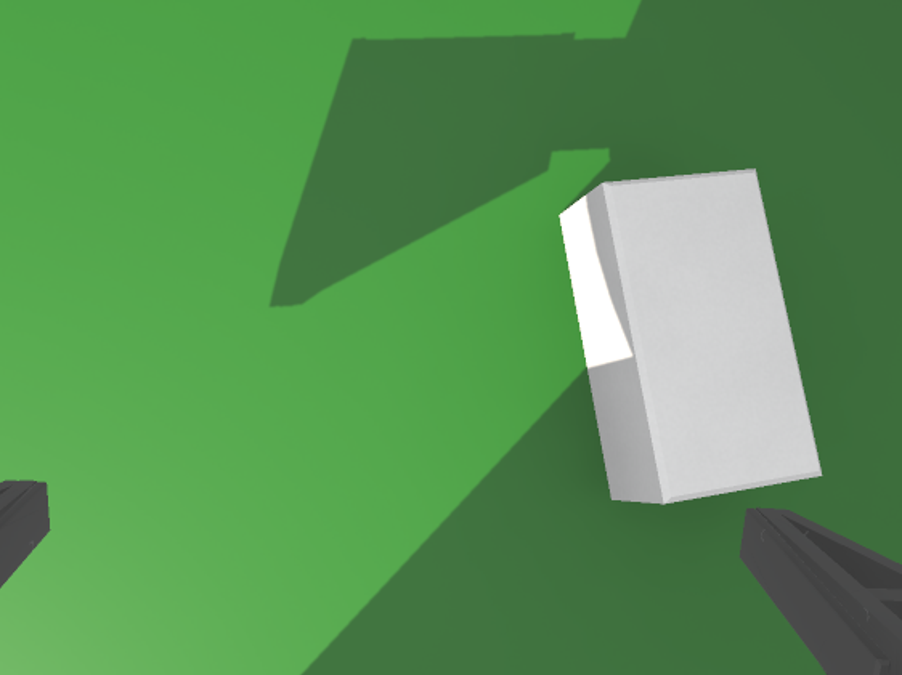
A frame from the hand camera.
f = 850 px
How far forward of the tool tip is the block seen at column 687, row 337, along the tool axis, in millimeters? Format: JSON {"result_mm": 50}
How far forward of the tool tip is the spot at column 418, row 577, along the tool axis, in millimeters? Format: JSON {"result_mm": 45}
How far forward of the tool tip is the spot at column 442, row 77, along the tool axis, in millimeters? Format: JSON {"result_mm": 85}
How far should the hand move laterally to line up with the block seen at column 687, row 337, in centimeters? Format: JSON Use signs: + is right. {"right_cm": 5.1}
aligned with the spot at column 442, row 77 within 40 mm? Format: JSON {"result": false}
